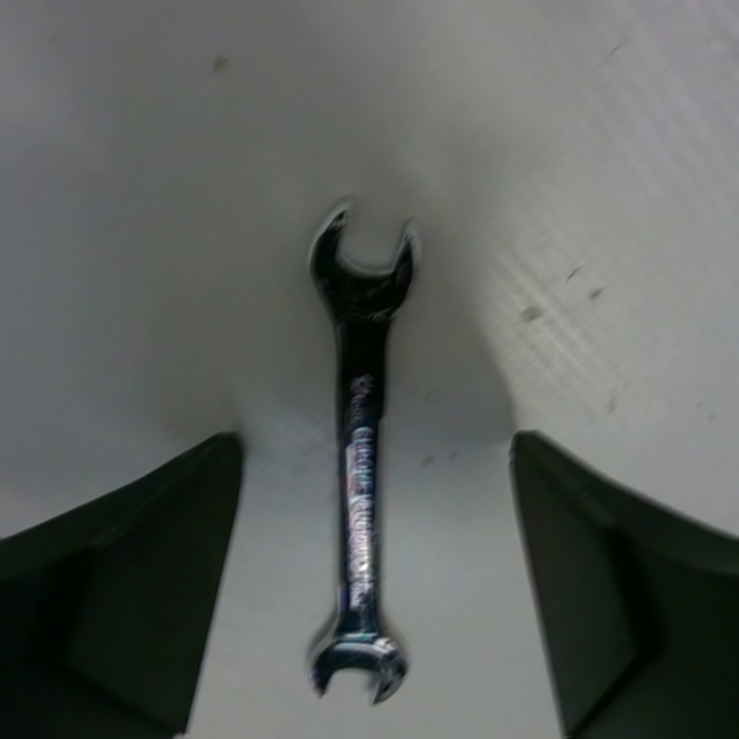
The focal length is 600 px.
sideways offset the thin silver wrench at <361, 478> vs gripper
left by 0.3 cm
